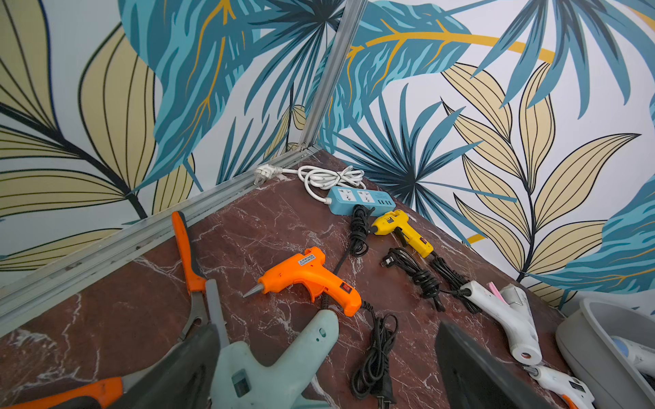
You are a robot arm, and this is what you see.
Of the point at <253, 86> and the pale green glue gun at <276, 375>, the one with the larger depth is the point at <253, 86>.
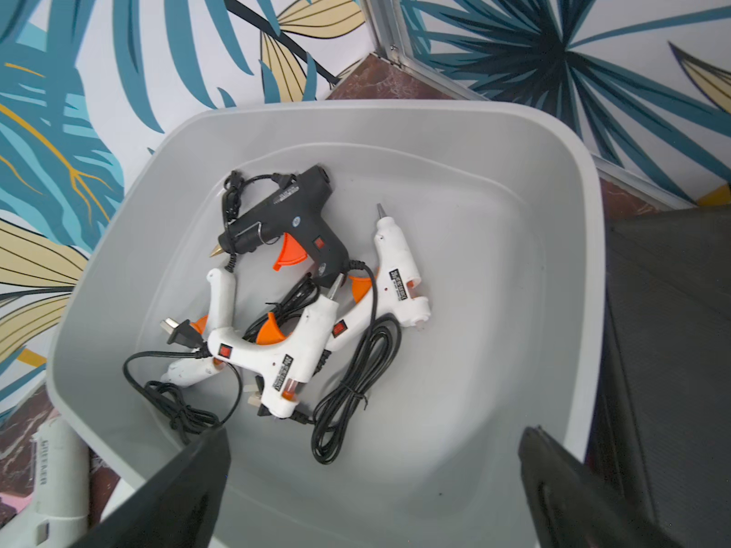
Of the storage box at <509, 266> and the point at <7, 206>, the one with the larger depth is the point at <7, 206>.
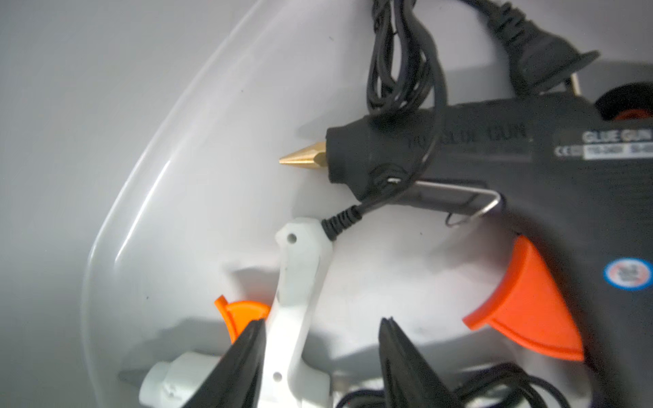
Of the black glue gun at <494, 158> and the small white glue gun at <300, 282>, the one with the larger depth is the small white glue gun.
